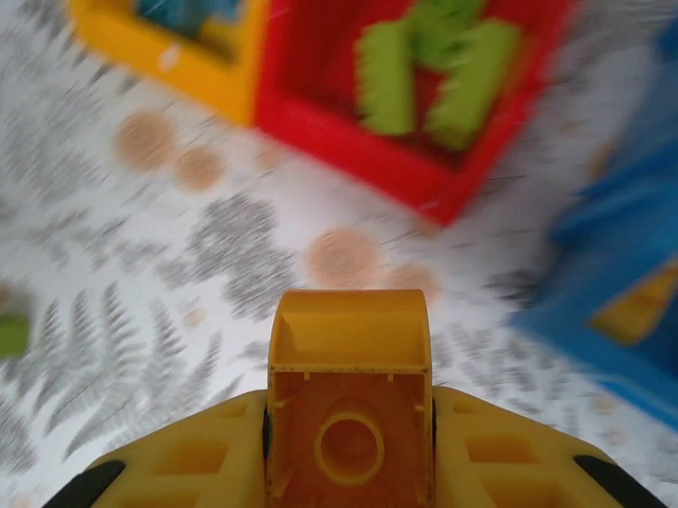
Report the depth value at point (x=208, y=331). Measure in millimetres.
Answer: Approx. 240 mm
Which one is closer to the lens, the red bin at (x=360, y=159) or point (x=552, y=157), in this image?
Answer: The red bin at (x=360, y=159)
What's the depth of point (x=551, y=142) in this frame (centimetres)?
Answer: Approx. 24.4 cm
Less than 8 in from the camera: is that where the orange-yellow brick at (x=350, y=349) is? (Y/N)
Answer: Y
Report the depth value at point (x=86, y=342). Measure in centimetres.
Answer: Approx. 24.4 cm
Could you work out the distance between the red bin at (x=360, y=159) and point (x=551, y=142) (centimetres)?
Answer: Approx. 12.1 cm
